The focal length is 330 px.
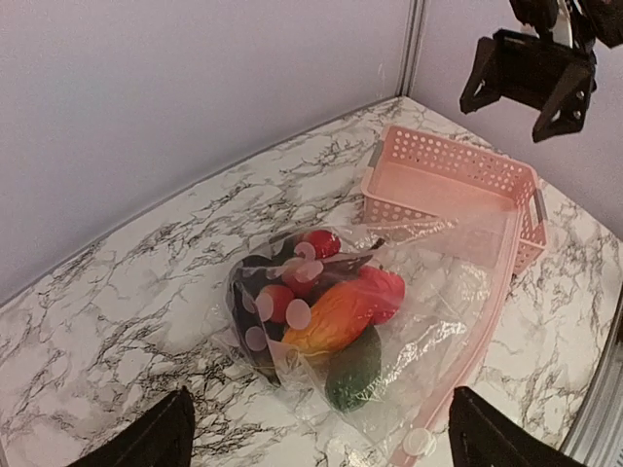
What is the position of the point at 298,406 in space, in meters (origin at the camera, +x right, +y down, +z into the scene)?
(-0.022, 0.188, 0.340)

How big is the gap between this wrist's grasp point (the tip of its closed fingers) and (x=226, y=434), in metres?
0.295

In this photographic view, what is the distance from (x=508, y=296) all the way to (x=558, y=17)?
0.384 metres

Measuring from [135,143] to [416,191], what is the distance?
0.489 metres

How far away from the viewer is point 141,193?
525 millimetres

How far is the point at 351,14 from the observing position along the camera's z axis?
0.578 metres

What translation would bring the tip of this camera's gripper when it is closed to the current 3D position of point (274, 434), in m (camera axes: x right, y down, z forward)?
(-0.048, 0.162, 0.226)

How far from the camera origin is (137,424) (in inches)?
2.70

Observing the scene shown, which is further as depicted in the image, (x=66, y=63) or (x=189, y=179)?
(x=189, y=179)

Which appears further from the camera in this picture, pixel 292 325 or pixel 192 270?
pixel 192 270

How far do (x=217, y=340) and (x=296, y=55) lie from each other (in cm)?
52.2

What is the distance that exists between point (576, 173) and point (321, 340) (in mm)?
696

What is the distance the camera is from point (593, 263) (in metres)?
0.478

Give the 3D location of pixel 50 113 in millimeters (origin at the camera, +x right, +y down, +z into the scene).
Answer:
(-376, -178, 332)

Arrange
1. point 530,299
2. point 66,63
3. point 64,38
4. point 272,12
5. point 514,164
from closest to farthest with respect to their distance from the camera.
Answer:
point 64,38, point 66,63, point 530,299, point 272,12, point 514,164

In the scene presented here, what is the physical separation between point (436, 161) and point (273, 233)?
33.3cm

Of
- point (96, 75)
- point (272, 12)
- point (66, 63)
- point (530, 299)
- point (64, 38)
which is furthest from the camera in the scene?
point (272, 12)

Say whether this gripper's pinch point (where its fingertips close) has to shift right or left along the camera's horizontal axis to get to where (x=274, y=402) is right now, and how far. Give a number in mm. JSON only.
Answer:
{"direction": "left", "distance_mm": 51}

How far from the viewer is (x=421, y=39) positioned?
2.363 feet

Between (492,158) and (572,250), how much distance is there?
240 millimetres

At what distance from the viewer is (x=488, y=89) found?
25.8 centimetres

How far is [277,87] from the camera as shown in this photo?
0.590 meters

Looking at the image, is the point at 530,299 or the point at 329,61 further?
the point at 329,61

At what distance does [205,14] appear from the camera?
1.328 ft

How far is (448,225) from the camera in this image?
0.439 metres

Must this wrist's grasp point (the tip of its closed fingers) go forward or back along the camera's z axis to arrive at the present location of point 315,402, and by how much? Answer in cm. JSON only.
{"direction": "forward", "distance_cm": 25.1}

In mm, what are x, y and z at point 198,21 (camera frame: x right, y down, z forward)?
(-183, -334, 405)
